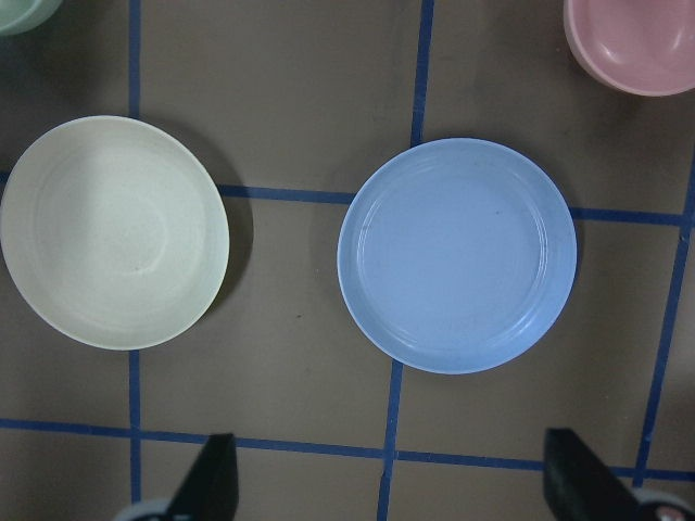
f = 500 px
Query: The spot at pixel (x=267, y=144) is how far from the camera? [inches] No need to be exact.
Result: I'd estimate 17 in.
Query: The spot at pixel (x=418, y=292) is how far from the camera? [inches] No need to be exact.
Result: I'd estimate 18 in.
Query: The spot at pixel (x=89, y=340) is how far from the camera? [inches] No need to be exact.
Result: I'd estimate 18 in.
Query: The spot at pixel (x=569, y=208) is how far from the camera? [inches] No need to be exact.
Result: I'd estimate 17 in.
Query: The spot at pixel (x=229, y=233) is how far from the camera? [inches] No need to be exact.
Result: I'd estimate 18 in.
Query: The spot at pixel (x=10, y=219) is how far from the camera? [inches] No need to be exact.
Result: I'd estimate 17 in.
